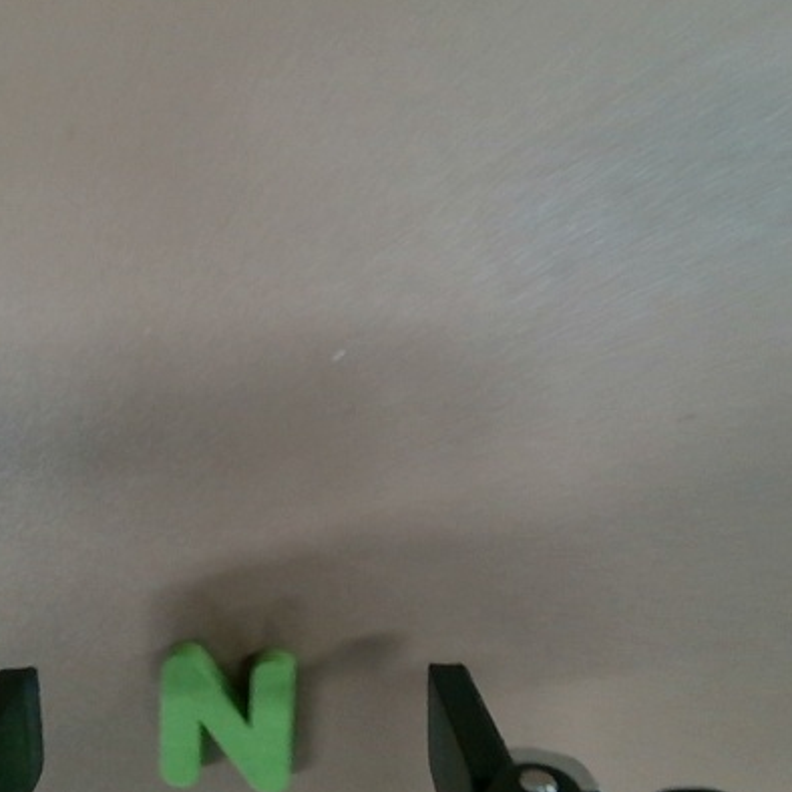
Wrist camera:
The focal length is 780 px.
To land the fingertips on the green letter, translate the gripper 0.007 m left, 0.008 m down and 0.008 m forward.
